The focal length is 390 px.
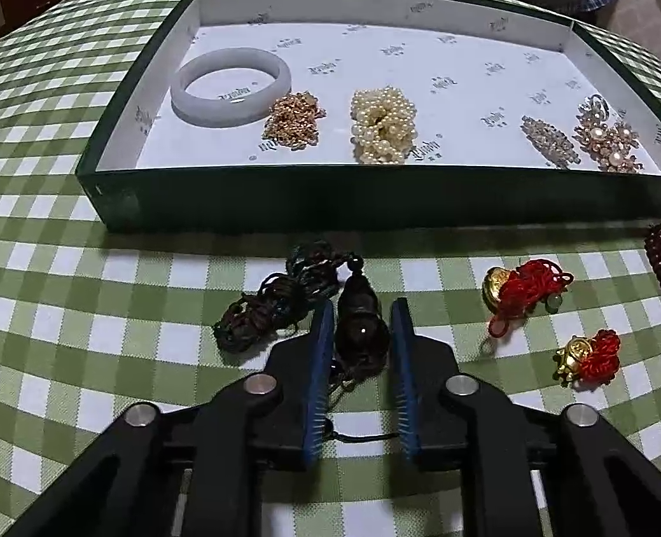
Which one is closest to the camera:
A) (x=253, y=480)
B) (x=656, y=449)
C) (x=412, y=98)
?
(x=253, y=480)

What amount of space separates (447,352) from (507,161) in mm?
131

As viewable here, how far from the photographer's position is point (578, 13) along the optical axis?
95.1 cm

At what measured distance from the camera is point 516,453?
0.197 feet

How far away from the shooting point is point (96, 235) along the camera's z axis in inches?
5.65

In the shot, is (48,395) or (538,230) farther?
(538,230)

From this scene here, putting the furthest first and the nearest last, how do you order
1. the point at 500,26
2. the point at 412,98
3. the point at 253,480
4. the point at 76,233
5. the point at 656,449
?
the point at 500,26
the point at 412,98
the point at 76,233
the point at 656,449
the point at 253,480

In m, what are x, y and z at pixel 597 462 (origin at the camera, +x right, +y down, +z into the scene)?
(0.046, 0.037, 0.052)

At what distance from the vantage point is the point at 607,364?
0.11 metres

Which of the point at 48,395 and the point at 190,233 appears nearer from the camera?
the point at 48,395

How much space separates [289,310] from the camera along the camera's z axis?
0.417ft

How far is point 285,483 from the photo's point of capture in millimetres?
103

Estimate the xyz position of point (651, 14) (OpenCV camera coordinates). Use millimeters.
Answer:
(1289, -978, 920)

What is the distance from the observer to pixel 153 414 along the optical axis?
71 millimetres

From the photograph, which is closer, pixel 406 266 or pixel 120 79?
pixel 406 266

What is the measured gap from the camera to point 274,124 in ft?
0.57

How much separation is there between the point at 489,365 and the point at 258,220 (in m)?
0.10

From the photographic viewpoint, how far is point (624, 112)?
218mm

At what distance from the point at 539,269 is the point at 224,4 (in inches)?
10.81

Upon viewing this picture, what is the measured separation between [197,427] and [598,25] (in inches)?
74.67

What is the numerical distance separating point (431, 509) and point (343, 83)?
21.1 centimetres

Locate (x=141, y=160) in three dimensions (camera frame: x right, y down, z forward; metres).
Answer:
(-0.091, -0.048, 0.166)

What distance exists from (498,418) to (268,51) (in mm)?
245
